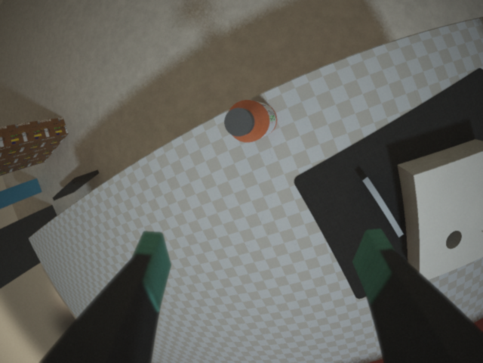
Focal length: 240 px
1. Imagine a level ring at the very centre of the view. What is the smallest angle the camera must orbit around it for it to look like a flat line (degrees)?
68 deg
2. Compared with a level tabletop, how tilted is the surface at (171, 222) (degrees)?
0 deg
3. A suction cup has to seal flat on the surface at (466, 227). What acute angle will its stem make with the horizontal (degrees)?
90 deg
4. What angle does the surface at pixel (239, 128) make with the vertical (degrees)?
90 deg
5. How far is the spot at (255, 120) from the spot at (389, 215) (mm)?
247 millimeters
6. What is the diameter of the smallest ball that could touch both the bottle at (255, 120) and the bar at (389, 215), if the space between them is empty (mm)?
149 millimeters
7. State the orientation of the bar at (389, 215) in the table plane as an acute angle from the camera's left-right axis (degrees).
48 deg
